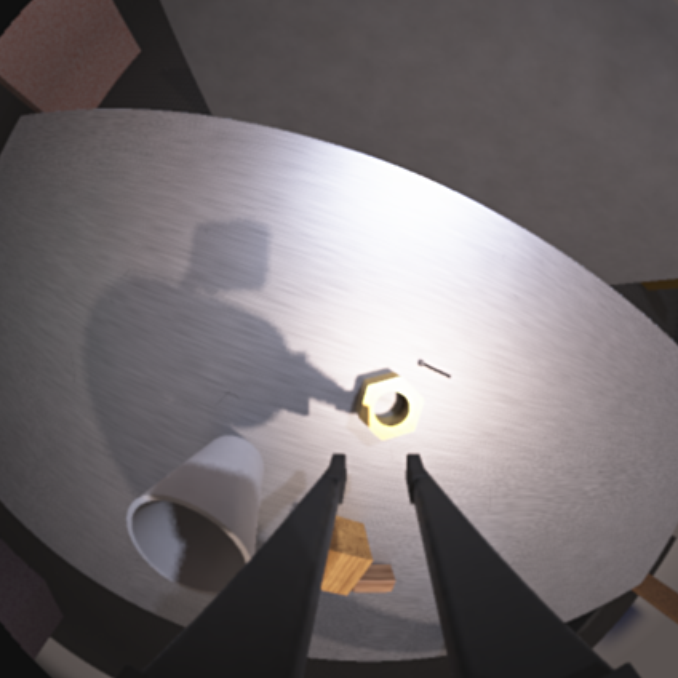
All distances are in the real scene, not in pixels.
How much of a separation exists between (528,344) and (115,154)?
401 mm

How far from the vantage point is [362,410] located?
185 millimetres

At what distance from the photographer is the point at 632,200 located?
0.366 m

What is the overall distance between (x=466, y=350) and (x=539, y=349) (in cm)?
7.4

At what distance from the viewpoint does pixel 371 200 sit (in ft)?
0.645

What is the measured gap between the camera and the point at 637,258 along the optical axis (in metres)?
0.529

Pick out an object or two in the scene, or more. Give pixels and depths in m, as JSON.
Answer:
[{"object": "cup", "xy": [191, 534], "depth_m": 0.141}, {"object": "bolt", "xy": [422, 363], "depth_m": 0.201}, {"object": "nut", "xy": [398, 418], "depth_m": 0.196}, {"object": "block", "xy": [346, 557], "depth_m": 0.166}]

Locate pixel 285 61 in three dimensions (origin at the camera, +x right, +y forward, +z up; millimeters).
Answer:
(-136, 418, 560)

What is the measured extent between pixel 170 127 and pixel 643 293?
1.892m

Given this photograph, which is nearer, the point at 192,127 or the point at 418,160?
the point at 192,127

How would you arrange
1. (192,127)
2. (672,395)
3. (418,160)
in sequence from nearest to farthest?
(192,127) < (672,395) < (418,160)

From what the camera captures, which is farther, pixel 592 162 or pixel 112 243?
pixel 592 162

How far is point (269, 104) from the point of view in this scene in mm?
586

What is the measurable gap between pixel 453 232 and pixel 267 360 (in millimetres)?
163

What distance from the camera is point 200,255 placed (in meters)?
0.193

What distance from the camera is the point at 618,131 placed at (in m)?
0.249

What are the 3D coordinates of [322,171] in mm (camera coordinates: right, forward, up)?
(-15, 194, 121)

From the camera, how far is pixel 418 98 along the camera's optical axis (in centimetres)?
43.3
